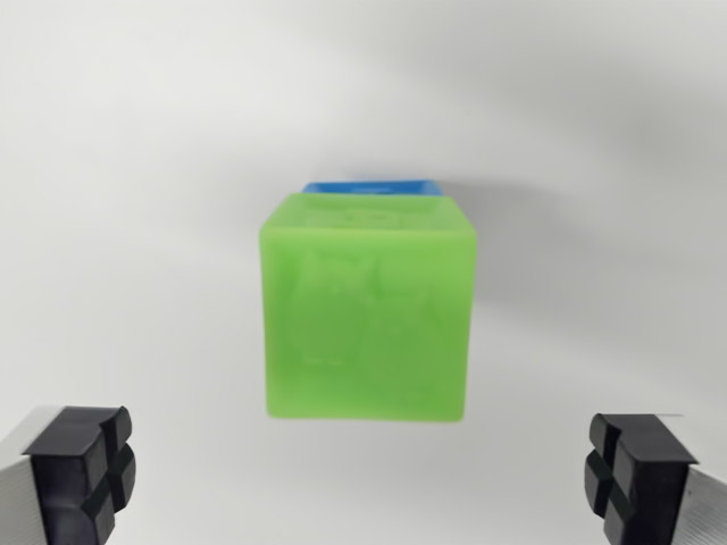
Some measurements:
In this image, the depth of the surface at 576,333 is roughly 26.3 centimetres.
The estimated depth of the surface at 445,42 from the camera is 22.9 centimetres.
Seen from the camera, the surface at 259,149 lies at a depth of 24.3 centimetres.
The surface at 348,172 sits 24.4 centimetres from the camera.
